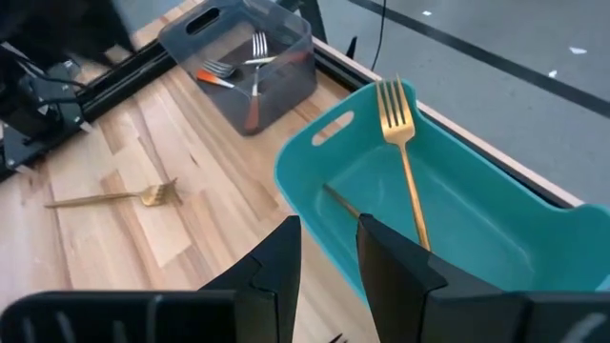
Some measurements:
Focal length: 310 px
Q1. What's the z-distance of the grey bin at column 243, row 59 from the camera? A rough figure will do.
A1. Roughly 46 centimetres

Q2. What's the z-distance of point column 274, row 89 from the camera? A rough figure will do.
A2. Roughly 34 centimetres

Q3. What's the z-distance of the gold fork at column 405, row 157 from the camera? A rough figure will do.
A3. Roughly 26 centimetres

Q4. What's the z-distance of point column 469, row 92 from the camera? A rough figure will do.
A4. Roughly 132 centimetres

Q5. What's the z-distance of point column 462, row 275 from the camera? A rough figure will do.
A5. Roughly 6 centimetres

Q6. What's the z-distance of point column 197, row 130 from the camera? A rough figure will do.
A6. Roughly 42 centimetres

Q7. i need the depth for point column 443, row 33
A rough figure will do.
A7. Roughly 154 centimetres

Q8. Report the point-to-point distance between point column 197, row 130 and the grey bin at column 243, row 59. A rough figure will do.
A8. Roughly 13 centimetres

